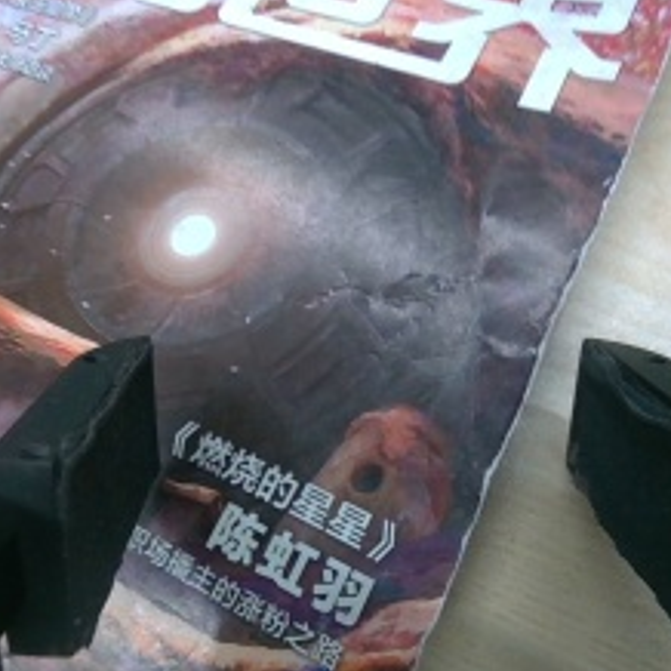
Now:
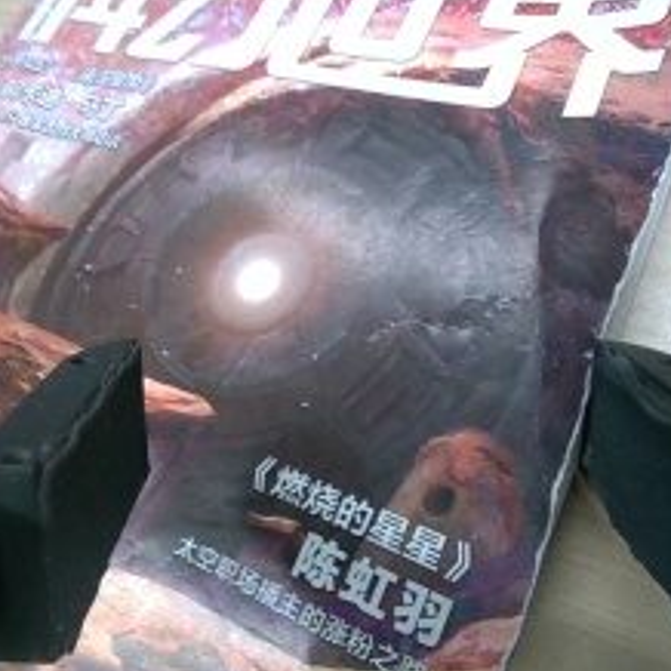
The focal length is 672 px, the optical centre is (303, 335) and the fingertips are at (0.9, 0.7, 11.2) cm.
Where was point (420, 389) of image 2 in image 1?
[355, 362]
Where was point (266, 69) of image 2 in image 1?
[218, 15]
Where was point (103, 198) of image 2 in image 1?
[28, 133]
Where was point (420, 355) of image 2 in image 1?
[358, 327]
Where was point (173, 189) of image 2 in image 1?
[108, 131]
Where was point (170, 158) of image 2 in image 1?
[106, 98]
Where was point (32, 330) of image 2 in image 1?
out of view
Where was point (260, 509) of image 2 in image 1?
[177, 476]
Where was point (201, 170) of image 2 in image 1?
[139, 114]
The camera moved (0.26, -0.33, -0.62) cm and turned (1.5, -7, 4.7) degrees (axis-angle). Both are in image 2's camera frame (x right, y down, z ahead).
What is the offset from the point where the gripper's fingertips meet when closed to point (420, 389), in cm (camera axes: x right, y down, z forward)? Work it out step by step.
Match in image 1: (355, 362)
Lens distortion: small
Without the rotation = (355, 362) rotated by (-1.5, 7, -4.7) degrees = (442, 372)
Parallax in x = 442 - 420 = 22 px
Pixels from centre = 442 - 303 = 139 px
Depth = (focal length * move right - pixels from centre * move ahead) / parallax = (672 * 0.26 - 139 * (-0.62)) / 22 = (174.72 - (-86.18)) / 22 = 260.9 / 22 = 11.9 cm
Right of the camera = (x - centre x) * depth / focal length = (420 - 303) * 11.9 / 672 = 2.1 cm
Down from the camera = (y - centre y) * depth / focal length = (389 - 335) * 11.9 / 672 = 1.0 cm
From the fingertips = (right, down, depth) - fingertips = (2.1, 1.0, 11.9) - (0.9, 0.7, 11.2) = (1.2, 0.3, 0.7) cm
Between the fingers? maybe
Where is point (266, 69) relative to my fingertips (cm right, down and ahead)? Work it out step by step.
Match in image 1: (218, 15)
Lens distortion: small
Without the rotation = (218, 15) rotated by (-1.5, 7, -4.7) degrees = (276, 44)
Parallax in y = 44 - 69 = -25 px
Pixels from centre = 44 - 335 = -291 px
Depth = (focal length * move down - pixels from centre * move ahead) / parallax = (672 * (-0.33) - (-291) * (-0.62)) / (-25) = (-221.76 - 180.42) / (-25) = -402.18 / (-25) = 16.1 cm
Right of the camera = (x - centre x) * depth / focal length = (266 - 303) * 16.1 / 672 = -0.9 cm
Down from the camera = (y - centre y) * depth / focal length = (69 - 335) * 16.1 / 672 = -6.4 cm
From the fingertips = (right, down, depth) - fingertips = (-0.9, -6.4, 16.1) - (0.9, 0.7, 11.2) = (-1.8, -7.1, 4.9) cm
Between the fingers? no
